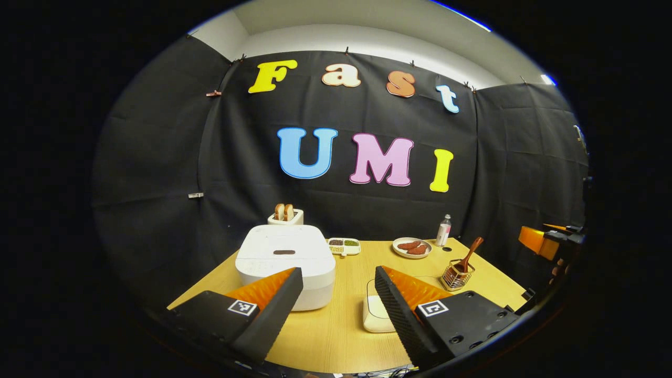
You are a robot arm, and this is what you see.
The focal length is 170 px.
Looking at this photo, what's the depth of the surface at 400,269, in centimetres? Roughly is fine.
The surface at 400,269 sits about 57 cm away.
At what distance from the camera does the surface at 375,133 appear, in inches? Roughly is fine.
Looks like 33 in.
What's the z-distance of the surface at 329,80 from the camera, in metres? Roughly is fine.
0.79 m from the camera.
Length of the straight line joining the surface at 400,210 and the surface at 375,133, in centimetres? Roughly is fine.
The distance is about 52 cm.
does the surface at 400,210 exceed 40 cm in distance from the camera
yes
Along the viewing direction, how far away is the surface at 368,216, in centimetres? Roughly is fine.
The camera is 94 cm from the surface at 368,216.
